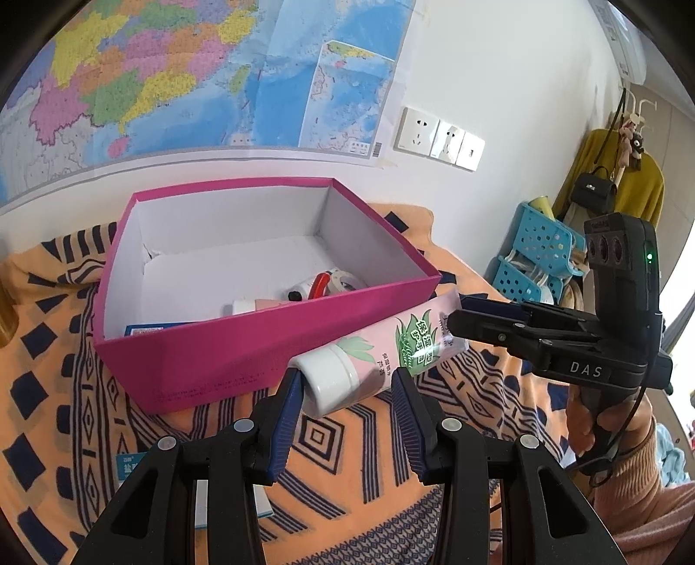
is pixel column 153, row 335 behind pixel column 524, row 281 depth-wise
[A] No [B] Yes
[A]

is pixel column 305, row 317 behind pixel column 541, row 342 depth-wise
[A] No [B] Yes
[B]

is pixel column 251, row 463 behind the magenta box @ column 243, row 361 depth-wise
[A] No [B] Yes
[A]

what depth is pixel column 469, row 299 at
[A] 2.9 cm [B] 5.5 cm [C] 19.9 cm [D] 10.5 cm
[C]

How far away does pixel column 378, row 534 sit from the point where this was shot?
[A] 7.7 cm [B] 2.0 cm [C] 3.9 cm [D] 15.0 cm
[D]

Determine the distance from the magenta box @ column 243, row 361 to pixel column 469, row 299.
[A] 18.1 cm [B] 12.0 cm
[A]

